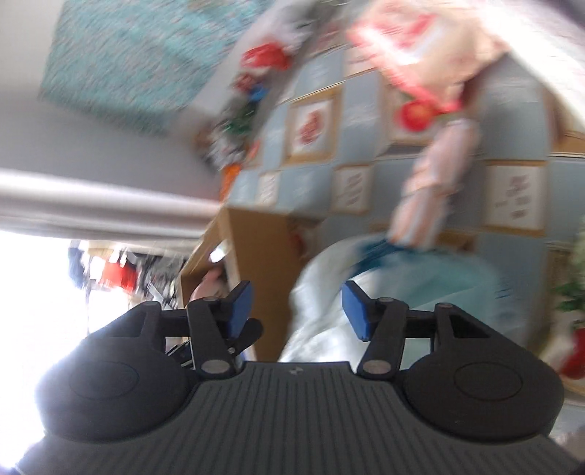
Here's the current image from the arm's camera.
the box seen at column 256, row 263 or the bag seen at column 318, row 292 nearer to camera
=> The nearer to the camera, of the box seen at column 256, row 263 and the bag seen at column 318, row 292, is the bag.
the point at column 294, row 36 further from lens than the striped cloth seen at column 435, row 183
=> yes
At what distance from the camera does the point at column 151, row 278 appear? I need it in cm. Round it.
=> In camera coordinates, the point at column 151, row 278 has a depth of 210 centimeters.
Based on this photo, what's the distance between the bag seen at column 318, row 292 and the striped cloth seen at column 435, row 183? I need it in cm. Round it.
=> distance from the bag seen at column 318, row 292 to the striped cloth seen at column 435, row 183 is roughly 16 centimeters
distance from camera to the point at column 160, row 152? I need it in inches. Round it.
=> The range from the camera to the point at column 160, row 152 is 69 inches.
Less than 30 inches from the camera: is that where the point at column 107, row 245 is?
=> no
